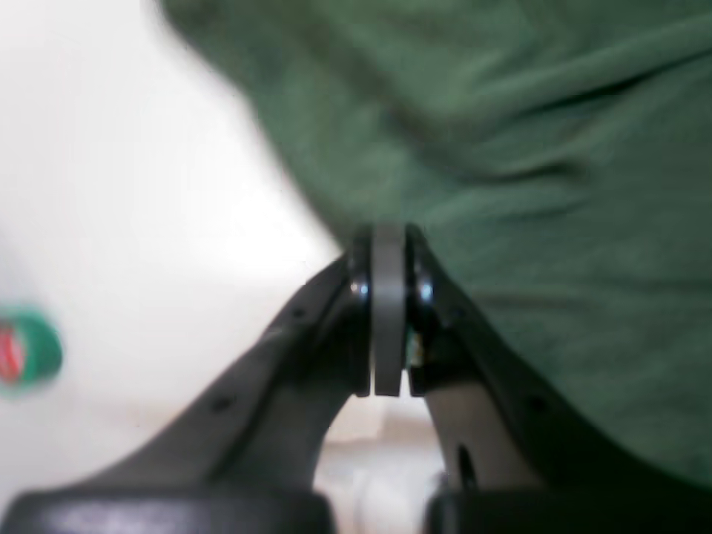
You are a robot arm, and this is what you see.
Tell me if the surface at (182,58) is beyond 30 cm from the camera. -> No.
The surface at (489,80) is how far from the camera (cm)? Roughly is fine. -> 17 cm.
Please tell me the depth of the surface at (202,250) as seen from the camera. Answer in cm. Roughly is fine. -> 21 cm.
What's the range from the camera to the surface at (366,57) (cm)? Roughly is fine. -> 18 cm.
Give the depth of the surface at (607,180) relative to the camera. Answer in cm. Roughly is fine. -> 16 cm.
